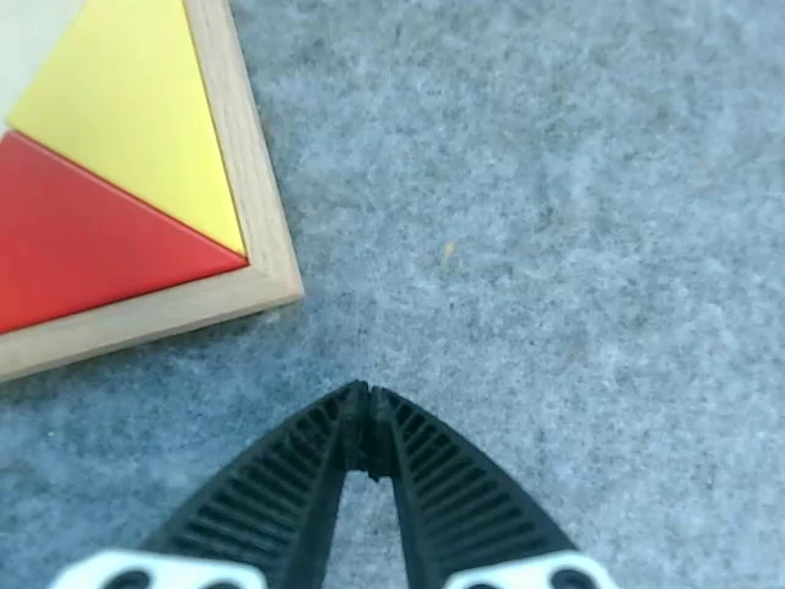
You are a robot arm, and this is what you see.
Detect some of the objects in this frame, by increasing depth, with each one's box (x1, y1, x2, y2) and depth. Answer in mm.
1. red triangle block: [0, 133, 248, 334], 131 mm
2. wooden puzzle tray: [0, 0, 303, 380], 133 mm
3. yellow triangle block: [9, 0, 244, 254], 137 mm

